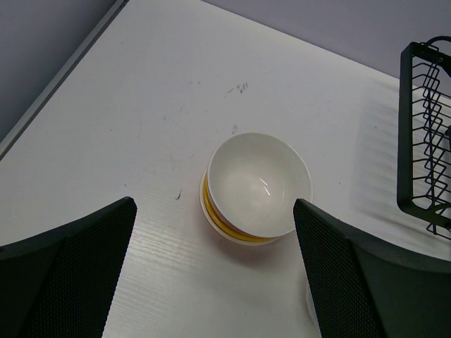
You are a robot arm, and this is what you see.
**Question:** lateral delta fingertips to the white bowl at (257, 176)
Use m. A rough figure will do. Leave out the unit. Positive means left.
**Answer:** -0.04

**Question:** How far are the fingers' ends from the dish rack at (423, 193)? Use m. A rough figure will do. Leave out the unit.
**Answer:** 0.43

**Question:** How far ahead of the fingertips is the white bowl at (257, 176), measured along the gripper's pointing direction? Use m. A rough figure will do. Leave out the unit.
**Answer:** 0.12

